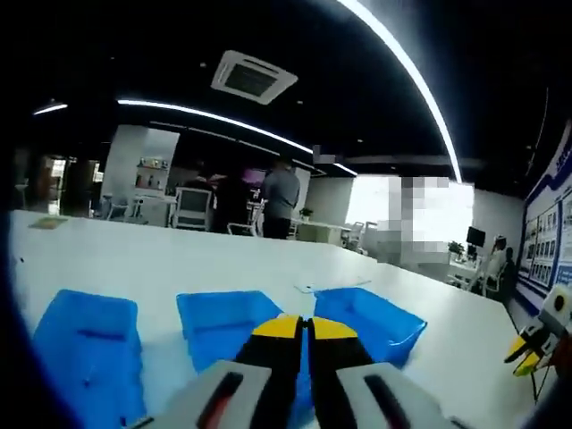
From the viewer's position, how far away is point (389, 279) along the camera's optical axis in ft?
2.166

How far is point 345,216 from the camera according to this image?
15.960 feet

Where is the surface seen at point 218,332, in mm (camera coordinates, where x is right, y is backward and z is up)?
(-106, -208, -133)

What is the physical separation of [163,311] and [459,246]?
11.715 feet

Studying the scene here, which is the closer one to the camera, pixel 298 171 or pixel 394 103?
pixel 394 103

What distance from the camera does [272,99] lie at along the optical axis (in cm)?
216.5

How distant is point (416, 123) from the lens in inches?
84.69

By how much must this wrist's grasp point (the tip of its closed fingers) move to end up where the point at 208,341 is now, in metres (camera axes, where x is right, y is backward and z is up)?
(-0.109, -0.061, -0.084)

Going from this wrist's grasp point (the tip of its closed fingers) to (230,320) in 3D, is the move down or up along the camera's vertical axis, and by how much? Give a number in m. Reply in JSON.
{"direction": "down", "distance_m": 0.072}

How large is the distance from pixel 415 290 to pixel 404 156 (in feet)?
12.859

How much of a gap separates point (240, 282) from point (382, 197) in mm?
4840

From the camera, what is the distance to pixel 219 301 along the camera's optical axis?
0.716 ft

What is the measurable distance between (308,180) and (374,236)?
152.91 inches

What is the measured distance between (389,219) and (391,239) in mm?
2629

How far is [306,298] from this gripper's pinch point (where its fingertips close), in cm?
28.0

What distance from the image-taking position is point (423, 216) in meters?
3.860

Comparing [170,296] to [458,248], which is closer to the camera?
[170,296]

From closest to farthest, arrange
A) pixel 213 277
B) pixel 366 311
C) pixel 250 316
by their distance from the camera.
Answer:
1. pixel 250 316
2. pixel 366 311
3. pixel 213 277

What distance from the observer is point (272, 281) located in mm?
445

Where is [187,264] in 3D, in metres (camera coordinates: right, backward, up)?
(-0.278, -0.406, -0.079)

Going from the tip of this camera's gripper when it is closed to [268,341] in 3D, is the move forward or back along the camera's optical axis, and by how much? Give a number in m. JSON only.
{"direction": "back", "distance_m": 0.045}

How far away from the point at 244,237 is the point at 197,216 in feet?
5.527

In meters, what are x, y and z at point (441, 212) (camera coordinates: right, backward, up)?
(3.401, -3.520, 0.482)

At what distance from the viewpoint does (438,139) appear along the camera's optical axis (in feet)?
7.583

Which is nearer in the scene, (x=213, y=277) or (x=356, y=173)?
(x=213, y=277)

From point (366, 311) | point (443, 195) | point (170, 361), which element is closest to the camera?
point (170, 361)

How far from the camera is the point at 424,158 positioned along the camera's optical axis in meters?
3.109
